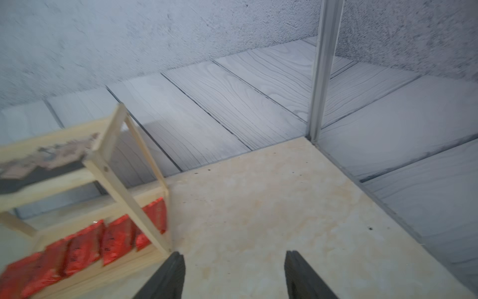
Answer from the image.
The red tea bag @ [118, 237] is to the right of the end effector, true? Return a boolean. False
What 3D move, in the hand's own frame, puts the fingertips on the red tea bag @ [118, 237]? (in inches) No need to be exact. 9 inches to the left, then 7 inches down, then 6 inches forward
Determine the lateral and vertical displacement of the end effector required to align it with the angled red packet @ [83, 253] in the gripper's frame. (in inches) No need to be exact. 11 inches to the left, then 7 inches down
